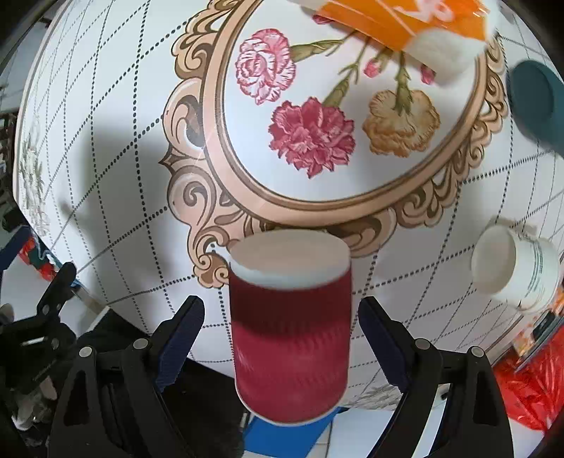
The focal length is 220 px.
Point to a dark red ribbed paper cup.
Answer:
(289,327)

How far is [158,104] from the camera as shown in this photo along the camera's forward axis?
0.389ft

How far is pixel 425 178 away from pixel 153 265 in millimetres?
245

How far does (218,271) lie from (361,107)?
0.548 feet

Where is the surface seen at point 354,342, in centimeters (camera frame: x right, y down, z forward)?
(8.2, 11.5, 21.1)

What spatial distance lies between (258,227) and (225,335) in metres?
0.138

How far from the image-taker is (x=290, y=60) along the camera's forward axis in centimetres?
10.3

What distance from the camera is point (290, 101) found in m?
0.117

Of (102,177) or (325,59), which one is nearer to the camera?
(325,59)

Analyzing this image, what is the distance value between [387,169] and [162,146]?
0.531ft

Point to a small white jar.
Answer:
(514, 264)

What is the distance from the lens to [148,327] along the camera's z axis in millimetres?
230

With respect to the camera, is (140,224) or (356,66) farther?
(140,224)

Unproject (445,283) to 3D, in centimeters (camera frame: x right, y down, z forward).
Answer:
(16.6, 4.4, 16.8)

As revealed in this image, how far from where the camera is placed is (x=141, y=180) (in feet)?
0.479

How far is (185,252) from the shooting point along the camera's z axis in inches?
6.78

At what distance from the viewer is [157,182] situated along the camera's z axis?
0.480 feet

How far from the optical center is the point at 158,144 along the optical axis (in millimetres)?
132

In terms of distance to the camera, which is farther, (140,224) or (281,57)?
(140,224)
